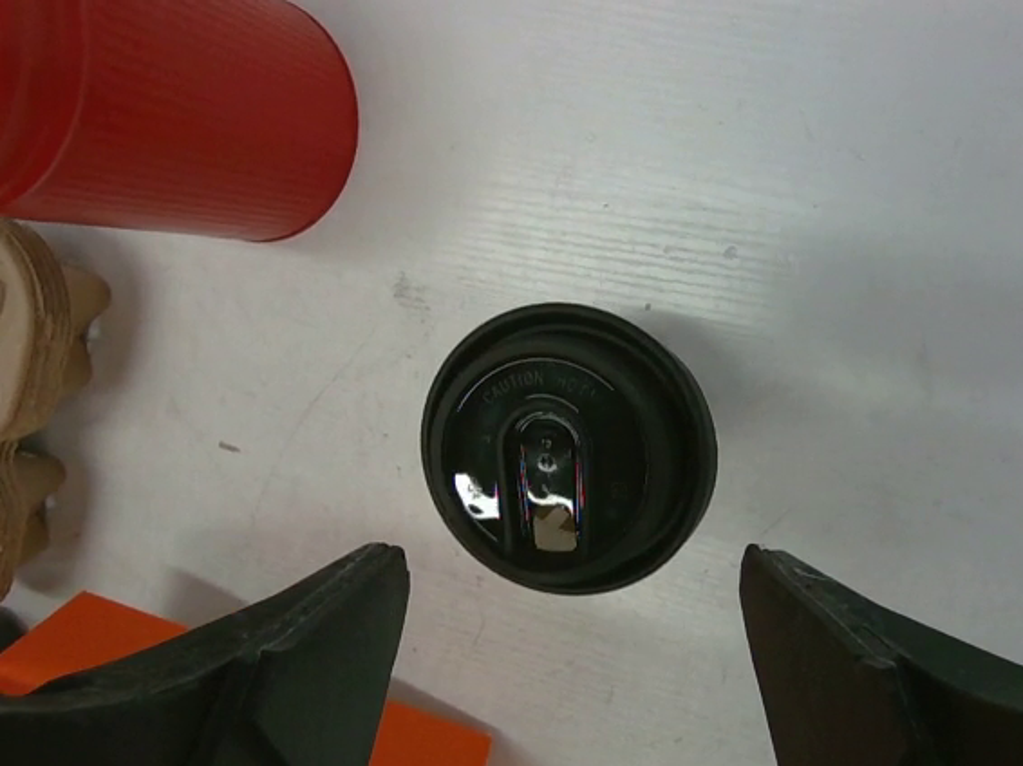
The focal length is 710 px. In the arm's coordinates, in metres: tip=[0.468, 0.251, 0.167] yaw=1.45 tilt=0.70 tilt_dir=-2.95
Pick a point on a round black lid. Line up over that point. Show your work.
Round black lid: pixel (568, 432)
Going straight down, the gripper lands at: (609, 461)
Error right in the image ≈ -0.012 m
Error up in the image ≈ 0.007 m
Image right, in the arm's axes = (cos(yaw), sin(yaw)) = (cos(1.45), sin(1.45)) = (0.121, 0.993)
Image up, in the arm's axes = (-sin(yaw), cos(yaw)) = (-0.993, 0.121)
Move = error right · image right + error up · image up = -0.012 · (0.121, 0.993) + 0.007 · (-0.993, 0.121) = (-0.008, -0.011) m
Target = tip + move = (0.468, 0.251) + (-0.008, -0.011) = (0.460, 0.240) m
Distance to move = √((-0.008)² + (-0.011)²) = 0.014 m
Lined up before the move (within 0.02 m)? 0.014 < 0.02, so yes
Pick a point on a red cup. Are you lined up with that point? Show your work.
Red cup: pixel (170, 116)
Going straight down, the gripper lands at: (609, 461)
Error right in the image ≈ -0.145 m
Error up in the image ≈ 0.099 m
Image right, in the arm's axes = (cos(yaw), sin(yaw)) = (cos(1.45), sin(1.45)) = (0.121, 0.993)
Image up, in the arm's axes = (-sin(yaw), cos(yaw)) = (-0.993, 0.121)
Move = error right · image right + error up · image up = -0.145 · (0.121, 0.993) + 0.099 · (-0.993, 0.121) = (-0.116, -0.132) m
Target = tip + move = (0.468, 0.251) + (-0.116, -0.132) = (0.352, 0.119) m
Distance to move = √((-0.116)² + (-0.132)²) = 0.176 m
Lined up (within 0.02 m)? 0.176 ≥ 0.02, so no
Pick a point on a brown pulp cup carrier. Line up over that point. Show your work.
Brown pulp cup carrier: pixel (49, 298)
Going straight down, the gripper lands at: (609, 461)
Error right in the image ≈ -0.264 m
Error up in the image ≈ 0.040 m
Image right, in the arm's axes = (cos(yaw), sin(yaw)) = (cos(1.45), sin(1.45)) = (0.121, 0.993)
Image up, in the arm's axes = (-sin(yaw), cos(yaw)) = (-0.993, 0.121)
Move = error right · image right + error up · image up = -0.264 · (0.121, 0.993) + 0.040 · (-0.993, 0.121) = (-0.072, -0.257) m
Target = tip + move = (0.468, 0.251) + (-0.072, -0.257) = (0.396, -0.006) m
Distance to move = √((-0.072)² + (-0.257)²) = 0.267 m
Lined up before the move (within 0.02 m)? 0.267 ≥ 0.02, so no
